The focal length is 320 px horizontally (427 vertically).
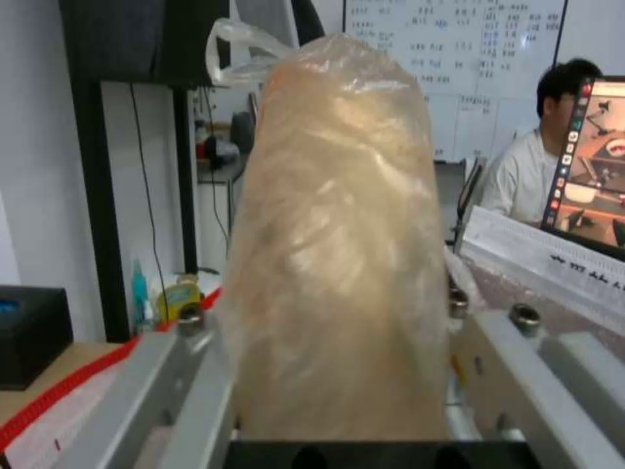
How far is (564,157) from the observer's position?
978 millimetres

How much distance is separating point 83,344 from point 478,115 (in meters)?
2.773

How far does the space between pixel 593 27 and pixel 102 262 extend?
131.25 inches

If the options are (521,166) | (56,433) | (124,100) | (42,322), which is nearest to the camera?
(56,433)

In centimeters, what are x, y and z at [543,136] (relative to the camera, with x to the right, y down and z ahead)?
(117.6, -37.5, 160.4)

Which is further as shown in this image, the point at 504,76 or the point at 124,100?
the point at 504,76

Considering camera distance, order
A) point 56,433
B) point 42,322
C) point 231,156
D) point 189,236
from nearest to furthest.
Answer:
point 56,433
point 42,322
point 189,236
point 231,156

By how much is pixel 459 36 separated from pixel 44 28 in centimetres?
252.5

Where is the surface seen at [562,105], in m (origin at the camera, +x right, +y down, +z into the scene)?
(1.176, -0.458, 1.486)

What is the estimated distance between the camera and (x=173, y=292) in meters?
0.995

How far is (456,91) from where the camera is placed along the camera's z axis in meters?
2.500

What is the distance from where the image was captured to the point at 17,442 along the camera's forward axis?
6.09 inches

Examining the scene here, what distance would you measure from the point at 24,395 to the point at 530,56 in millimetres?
3147

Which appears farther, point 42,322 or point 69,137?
point 69,137

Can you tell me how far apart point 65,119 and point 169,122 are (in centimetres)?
49.0

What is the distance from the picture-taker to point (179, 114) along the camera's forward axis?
1.221 metres

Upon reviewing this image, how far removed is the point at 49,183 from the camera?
70.7cm

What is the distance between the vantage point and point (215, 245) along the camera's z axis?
1785 millimetres

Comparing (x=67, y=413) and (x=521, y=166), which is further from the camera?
(x=521, y=166)

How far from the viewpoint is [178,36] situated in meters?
0.942

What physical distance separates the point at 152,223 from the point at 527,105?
2816 mm

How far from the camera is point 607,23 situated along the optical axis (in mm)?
2385

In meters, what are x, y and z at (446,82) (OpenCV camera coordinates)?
(1.042, -0.893, 2.475)
